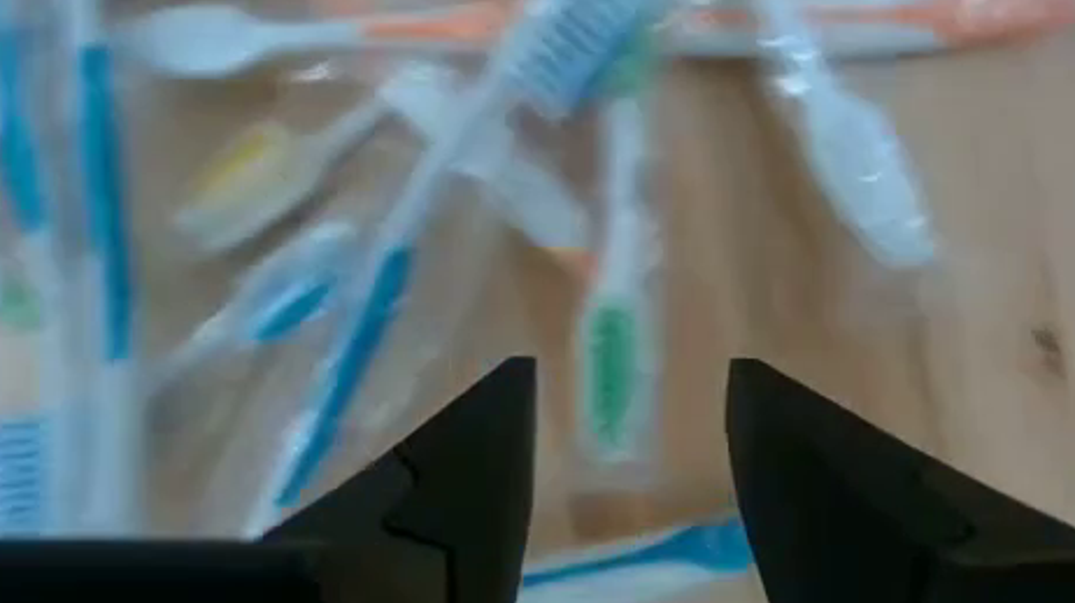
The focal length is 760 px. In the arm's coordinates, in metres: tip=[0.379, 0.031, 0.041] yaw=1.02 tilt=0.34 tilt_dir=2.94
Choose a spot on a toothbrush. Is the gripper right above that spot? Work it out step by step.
Toothbrush: at (620, 578)
Spot straight below the gripper: (640, 339)
Error right in the picture ≈ -0.003 m
Error up in the picture ≈ -0.048 m
Picture right, in the arm's axes = (cos(yaw), sin(yaw)) = (cos(1.02), sin(1.02)) = (0.523, 0.852)
Picture up, in the arm's axes = (-sin(yaw), cos(yaw)) = (-0.852, 0.523)
Move = error right × picture right + error up × picture up = -0.003 × (0.523, 0.852) + (-0.048) × (-0.852, 0.523) = (0.039, -0.028) m
Target = tip + move = (0.379, 0.031) + (0.039, -0.028) = (0.418, 0.003) m
Distance to move = √(0.039² + (-0.028)²) = 0.048 m
Lined up (within 0.02 m)? 0.048 ≥ 0.02, so no
